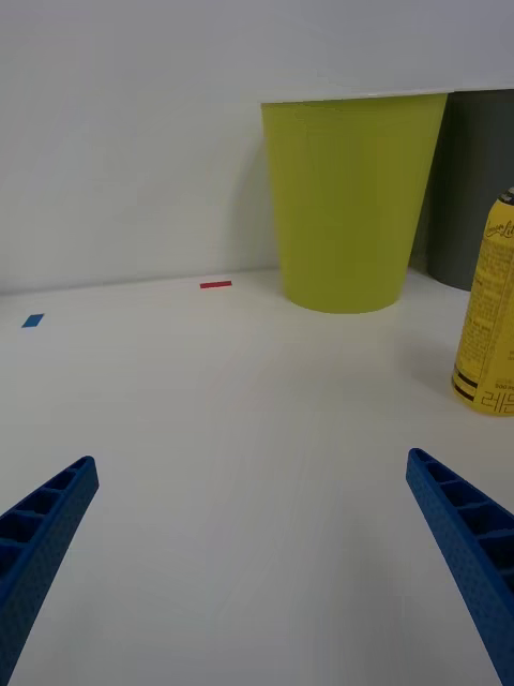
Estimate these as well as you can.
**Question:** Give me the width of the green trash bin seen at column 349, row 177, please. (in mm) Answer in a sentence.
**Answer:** The span of the green trash bin seen at column 349, row 177 from edge to edge is 164 millimeters.

